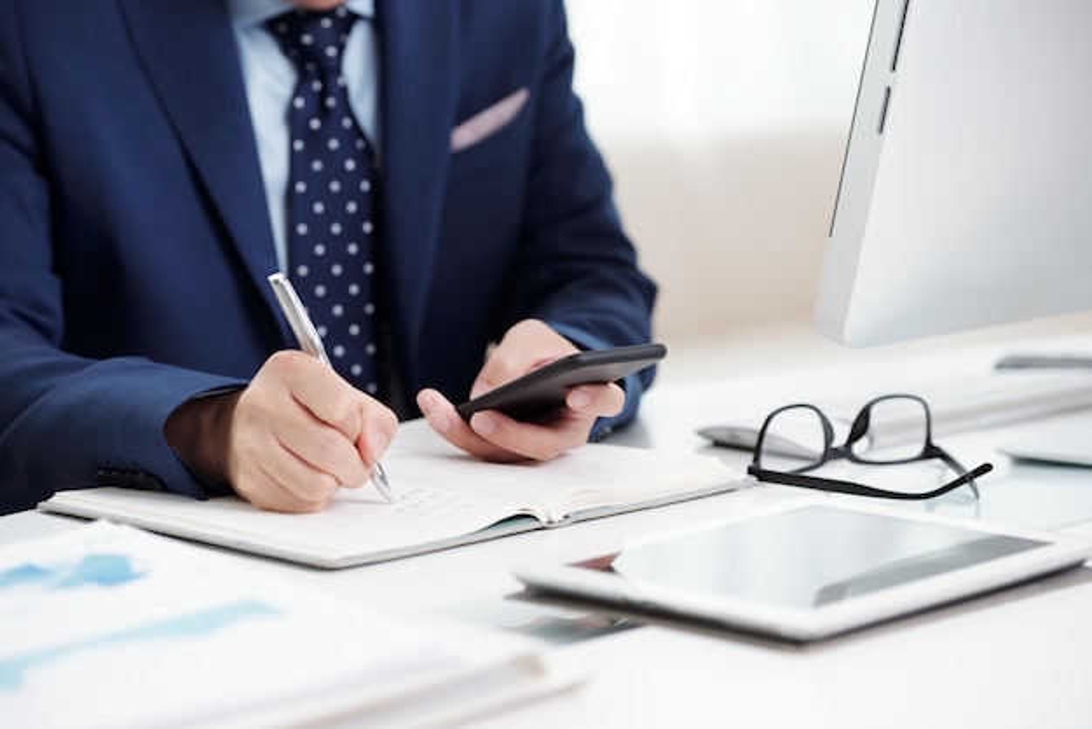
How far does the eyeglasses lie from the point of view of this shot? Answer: 1.4m.
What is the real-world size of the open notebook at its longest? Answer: 0.4m.
